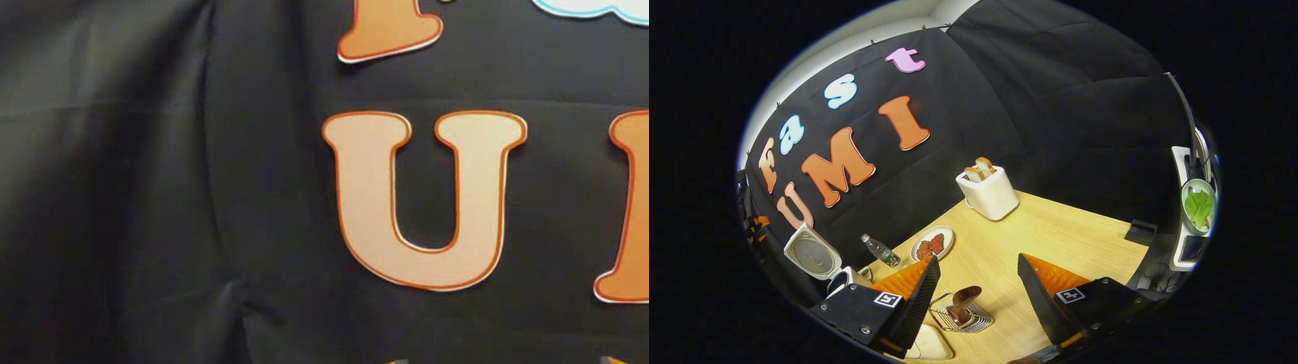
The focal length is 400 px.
- From where this photo was taken, how far away is pixel x=648, y=271 (inches)?
- 15.1 in from the camera.
- Find the distance between pixel x=292, y=243 and the camera. (in inches)
- I'd say 29.9 in.
- If I'm looking through this camera, how far away is pixel x=266, y=301 (inches)?
- The camera is 31.6 in from pixel x=266, y=301.
- What's the distance from my viewpoint to pixel x=163, y=180 (inches)?
- The depth is 28.1 in.
- Which is the far one, pixel x=597, y=204 or pixel x=299, y=107?
- Probably pixel x=299, y=107.
- Range to pixel x=266, y=16 (inches)?
- Looks like 29.9 in.
